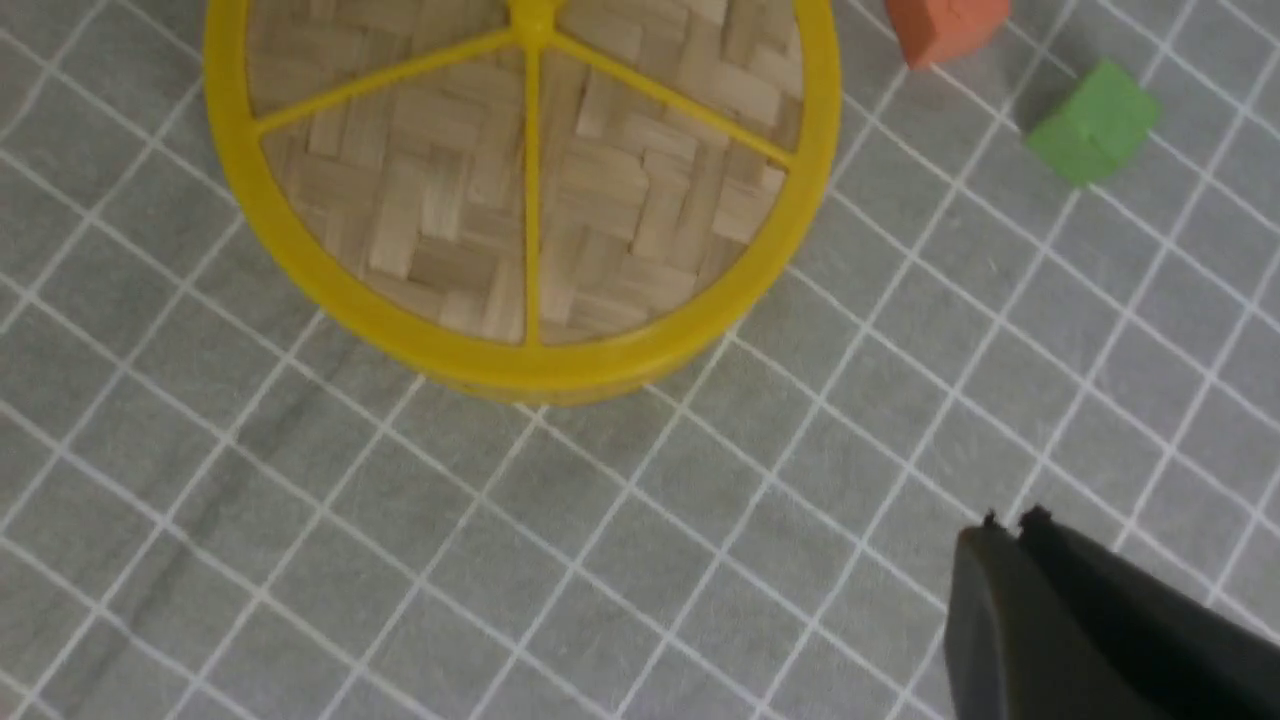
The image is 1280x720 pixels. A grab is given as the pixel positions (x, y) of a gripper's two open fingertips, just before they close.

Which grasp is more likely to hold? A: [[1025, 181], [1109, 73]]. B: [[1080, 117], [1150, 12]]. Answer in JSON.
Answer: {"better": "A", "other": "finger_hits_object"}

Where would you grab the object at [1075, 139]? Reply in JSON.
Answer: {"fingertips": [[1031, 93], [1125, 177]]}

